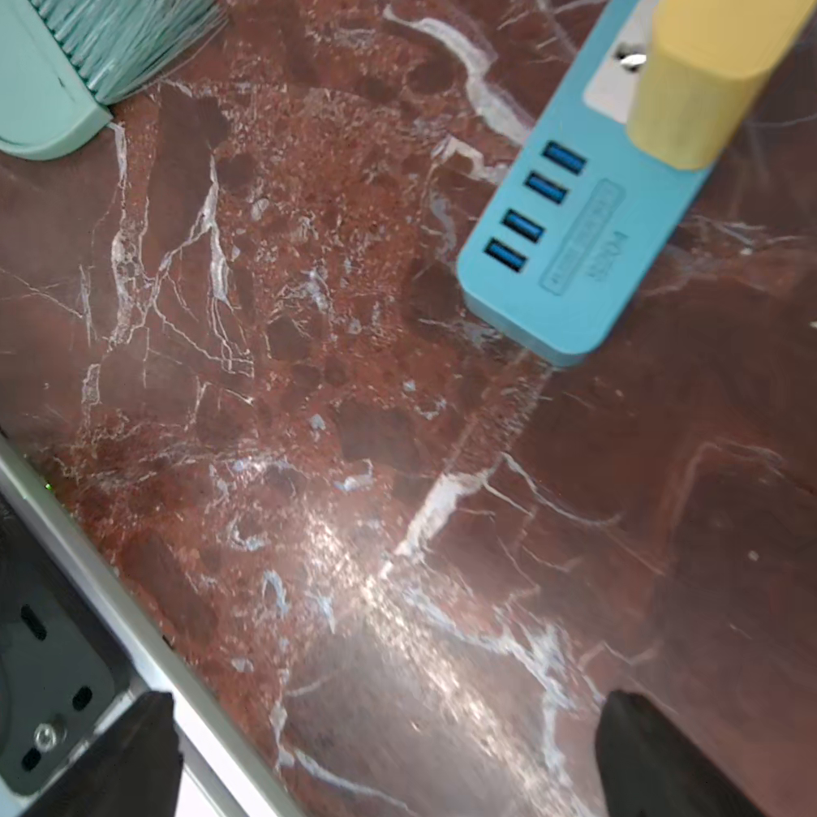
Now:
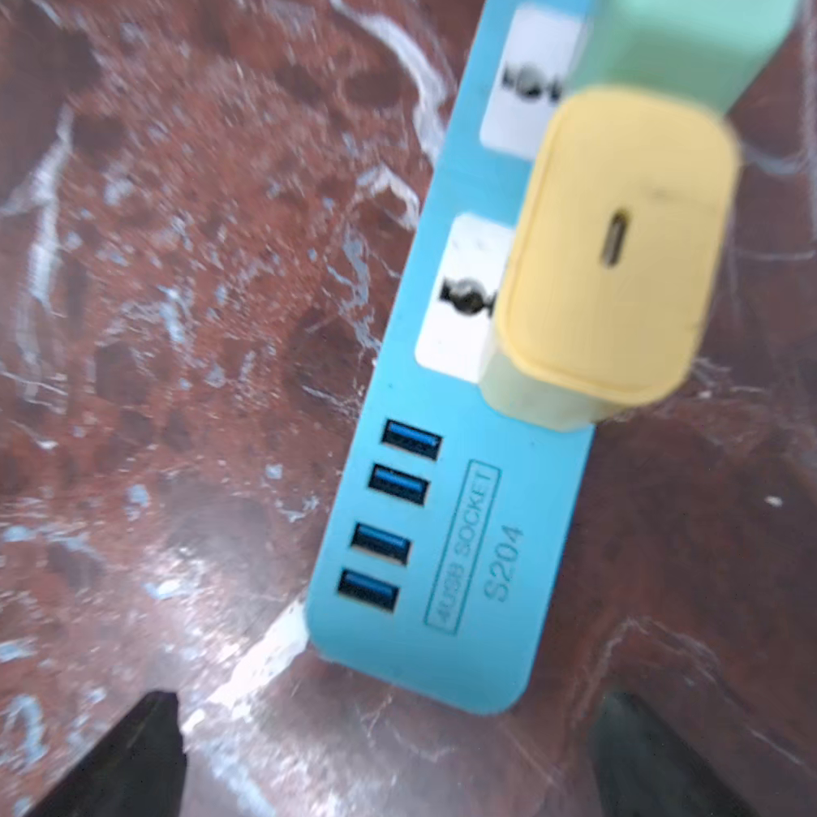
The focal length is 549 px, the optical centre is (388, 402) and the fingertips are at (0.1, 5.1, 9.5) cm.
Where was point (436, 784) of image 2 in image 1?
[570, 586]
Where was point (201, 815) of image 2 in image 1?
[403, 632]
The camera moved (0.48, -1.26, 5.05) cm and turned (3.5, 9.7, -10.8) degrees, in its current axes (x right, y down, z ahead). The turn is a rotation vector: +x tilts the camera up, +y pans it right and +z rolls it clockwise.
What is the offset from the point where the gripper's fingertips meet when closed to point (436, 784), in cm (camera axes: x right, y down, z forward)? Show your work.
Match in image 1: (570, 586)
Lens distortion: small
Without the rotation = (570, 586) rotated by (-3.5, -9.7, 10.8) degrees = (435, 639)
Disparity in y = 639 - 784 = -145 px
Pixels from centre = 639 - 402 = 237 px
Depth = (focal length · move down - pixels from centre · move ahead) / disparity = (549 · (-1.26) - 237 · 5.05) / (-145) = (-691.74 - 1196.85) / (-145) = -1888.59 / (-145) = 13.0 cm
Right of the camera ≈ 1.2 cm
Down from the camera ≈ 8.4 cm
Offset = (right, down, depth) - fingertips = (1.2, 8.4, 13.0) - (0.1, 5.1, 9.5) = (1.1, 3.3, 3.5) cm
Would closing now pinch that exact spot? no
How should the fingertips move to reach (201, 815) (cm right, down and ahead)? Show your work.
Match in image 1: (403, 632)
Lens distortion: small
Without the rotation = (403, 632) rotated by (-3.5, -9.7, 10.8) degrees = (260, 666)
Disparity in y = 666 - 815 = -149 px
Pixels from centre = 666 - 402 = 264 px
Depth = (focal length · move down - pixels from centre · move ahead) / disparity = (549 · (-1.26) - 264 · 5.05) / (-149) = (-691.74 - 1333.2) / (-149) = -2024.94 / (-149) = 13.6 cm
Right of the camera ≈ -4.6 cm
Down from the camera ≈ 9.6 cm
Offset = (right, down, depth) - fingertips = (-4.6, 9.6, 13.6) - (0.1, 5.1, 9.5) = (-4.7, 4.5, 4.1) cm
Would closing now pinch that exact spot? no
